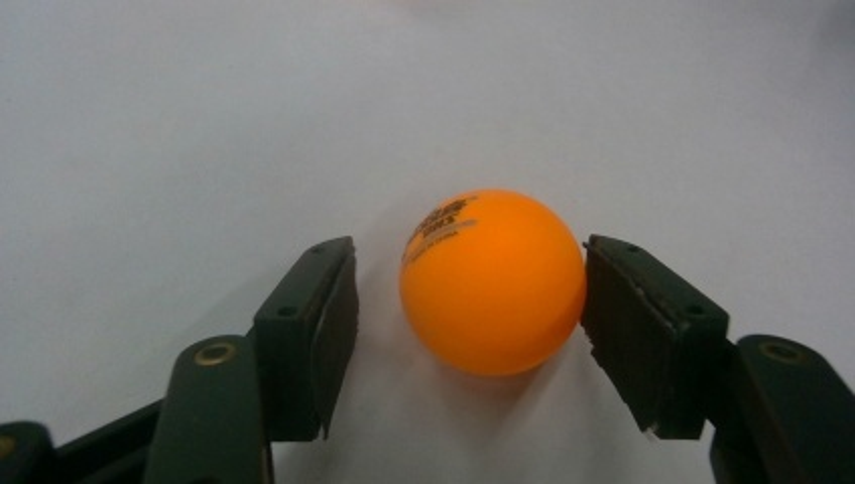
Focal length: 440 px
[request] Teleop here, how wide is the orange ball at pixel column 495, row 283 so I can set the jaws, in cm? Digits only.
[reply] 3.2
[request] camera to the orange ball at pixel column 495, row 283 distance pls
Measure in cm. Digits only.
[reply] 7.1
